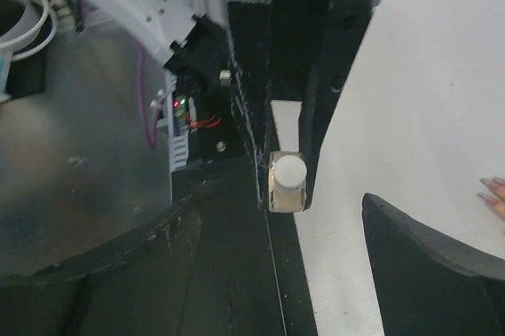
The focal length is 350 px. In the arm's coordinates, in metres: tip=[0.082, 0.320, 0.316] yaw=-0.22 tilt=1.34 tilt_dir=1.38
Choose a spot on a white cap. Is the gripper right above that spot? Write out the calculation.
White cap: at (290, 171)
Where the gripper would land: (312, 287)
Gap right in the image: about 0.004 m
Gap up in the image: about 0.020 m
Image right, in the arm's axes = (cos(yaw), sin(yaw)) = (cos(-0.22), sin(-0.22)) = (0.976, -0.218)
Image up, in the arm's axes = (-sin(yaw), cos(yaw)) = (0.218, 0.976)
Move = gap right * image right + gap up * image up = 0.004 * (0.976, -0.218) + 0.020 * (0.218, 0.976) = (0.008, 0.019) m
Goal = tip + move = (0.082, 0.320) + (0.008, 0.019) = (0.090, 0.339) m
Length of the move = sqrt(0.008^2 + 0.019^2) = 0.021 m
Lined up (within 0.02 m)? 0.021 >= 0.02, so no
